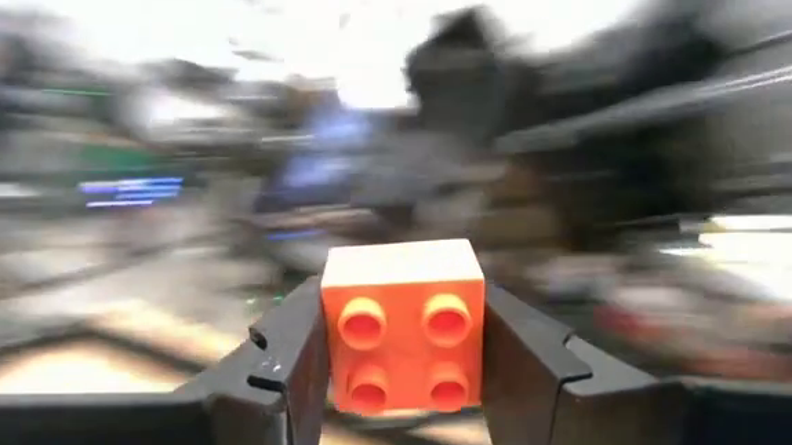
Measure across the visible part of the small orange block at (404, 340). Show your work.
True size ≈ 3.5 cm
Endpoints: (401, 244), (407, 408)
Size in the image = √((407 − 401)² + (408 − 244)²) = 164 px
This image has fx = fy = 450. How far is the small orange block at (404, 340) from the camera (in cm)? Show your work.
Depth = focal length × true size ÷ size in the image = 450 × 3.5 ÷ 164 = 9.6 cm
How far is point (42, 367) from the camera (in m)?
0.560
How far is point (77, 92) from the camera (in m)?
2.810
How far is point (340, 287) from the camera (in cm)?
8.9
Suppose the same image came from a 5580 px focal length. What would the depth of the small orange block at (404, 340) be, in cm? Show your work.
Depth = focal length × true size ÷ size in the image = 5580 × 3.5 ÷ 164 = 119.1 cm
